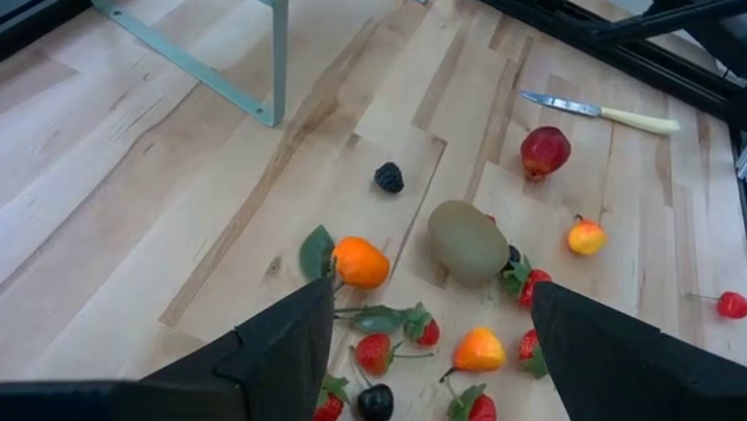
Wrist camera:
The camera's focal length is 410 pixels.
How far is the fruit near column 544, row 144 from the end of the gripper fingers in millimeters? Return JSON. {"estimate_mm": 337}
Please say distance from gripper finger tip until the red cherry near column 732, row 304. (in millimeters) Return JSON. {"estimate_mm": 423}
